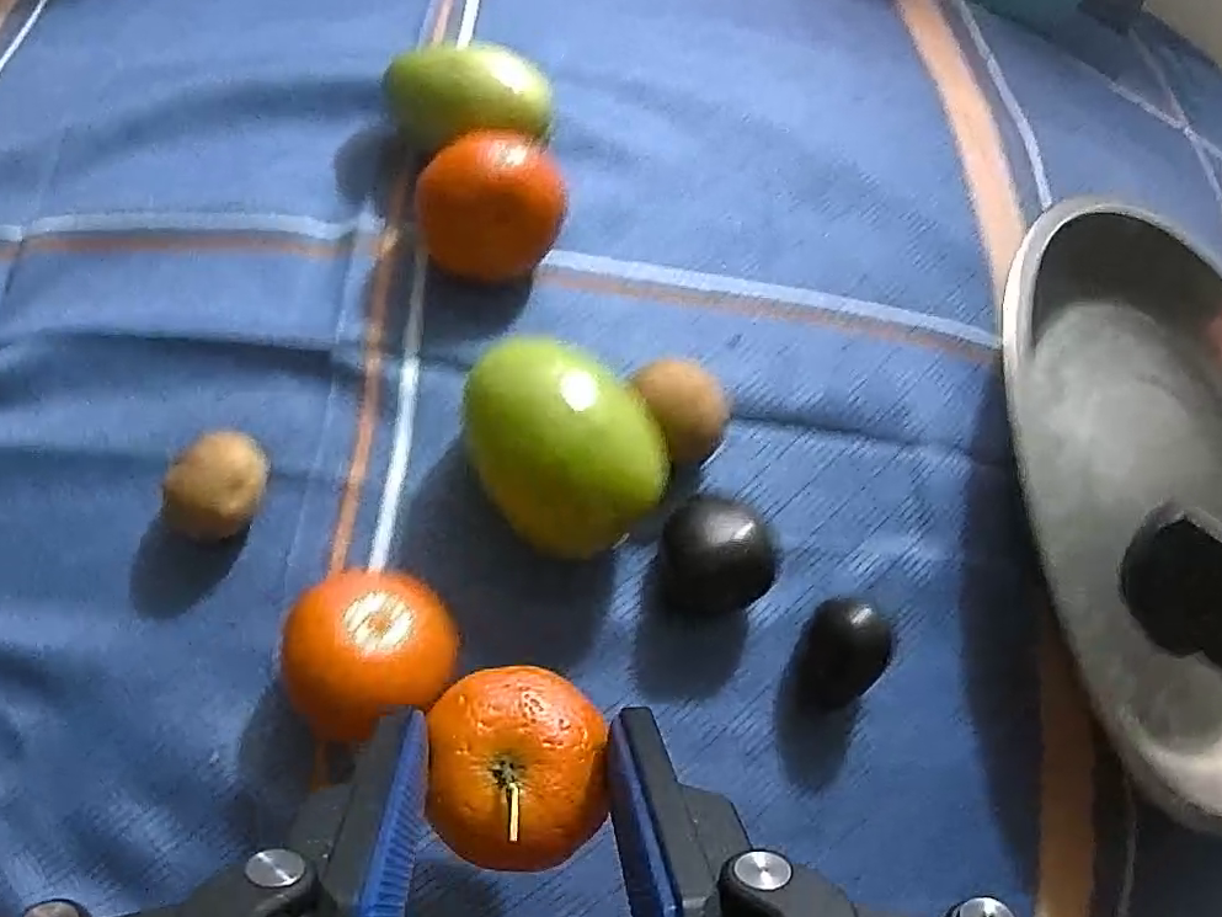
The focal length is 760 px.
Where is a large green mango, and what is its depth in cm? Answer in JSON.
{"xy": [567, 448], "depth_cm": 15.3}
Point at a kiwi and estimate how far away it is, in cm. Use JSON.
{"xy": [681, 409], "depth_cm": 17.3}
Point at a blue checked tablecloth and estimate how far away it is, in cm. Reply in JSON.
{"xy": [1, 348], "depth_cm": 18.5}
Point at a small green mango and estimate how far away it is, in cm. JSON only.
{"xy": [468, 91], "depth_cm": 18.3}
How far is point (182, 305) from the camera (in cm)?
19.0
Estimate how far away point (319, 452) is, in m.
0.183
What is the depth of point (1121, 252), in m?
0.206
